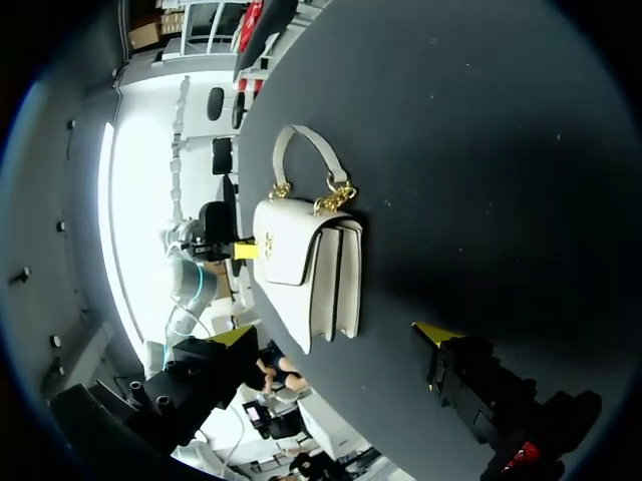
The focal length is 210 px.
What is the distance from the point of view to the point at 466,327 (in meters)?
0.110

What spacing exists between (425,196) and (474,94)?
7.8 centimetres

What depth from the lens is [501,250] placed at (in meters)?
0.089

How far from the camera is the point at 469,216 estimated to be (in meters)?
0.103

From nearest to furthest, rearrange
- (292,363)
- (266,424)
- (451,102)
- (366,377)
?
(451,102), (366,377), (292,363), (266,424)

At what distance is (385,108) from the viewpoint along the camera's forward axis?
0.136 m

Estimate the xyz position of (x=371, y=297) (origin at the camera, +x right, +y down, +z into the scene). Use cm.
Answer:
(3.5, 4.4, 18.7)

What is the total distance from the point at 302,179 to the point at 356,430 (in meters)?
0.399

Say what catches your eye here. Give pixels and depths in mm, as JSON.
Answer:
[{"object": "bag", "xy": [302, 261], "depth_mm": 166}]

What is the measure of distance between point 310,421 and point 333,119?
1592mm

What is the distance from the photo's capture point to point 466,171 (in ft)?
0.324

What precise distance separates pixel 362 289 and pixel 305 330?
0.215ft

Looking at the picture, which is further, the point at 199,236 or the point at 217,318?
the point at 217,318

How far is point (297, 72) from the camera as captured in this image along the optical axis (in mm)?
239

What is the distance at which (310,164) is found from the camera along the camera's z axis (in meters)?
0.243

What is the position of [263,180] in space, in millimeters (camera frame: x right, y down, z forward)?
(-146, -142, 413)

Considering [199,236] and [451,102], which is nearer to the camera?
[451,102]

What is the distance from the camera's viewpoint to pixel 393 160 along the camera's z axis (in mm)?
143
